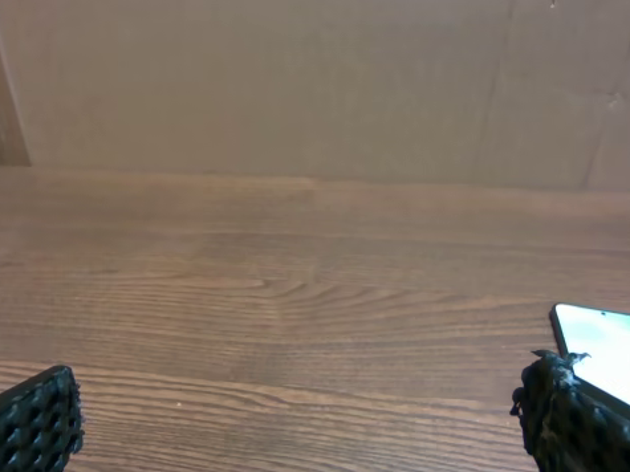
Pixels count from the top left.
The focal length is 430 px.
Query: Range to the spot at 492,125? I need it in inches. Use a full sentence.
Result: The distance from the camera to the spot at 492,125 is 22.7in.
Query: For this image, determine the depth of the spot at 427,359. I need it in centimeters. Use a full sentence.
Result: The spot at 427,359 lies at roughly 32.8cm from the camera.
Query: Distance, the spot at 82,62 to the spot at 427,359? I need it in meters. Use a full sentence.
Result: Going straight from the spot at 82,62 to the spot at 427,359 covers 0.576m.
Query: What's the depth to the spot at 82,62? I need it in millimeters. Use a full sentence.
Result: Along the camera's viewing axis, the spot at 82,62 is 571mm out.
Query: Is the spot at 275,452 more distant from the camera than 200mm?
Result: yes
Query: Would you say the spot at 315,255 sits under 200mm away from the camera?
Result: no
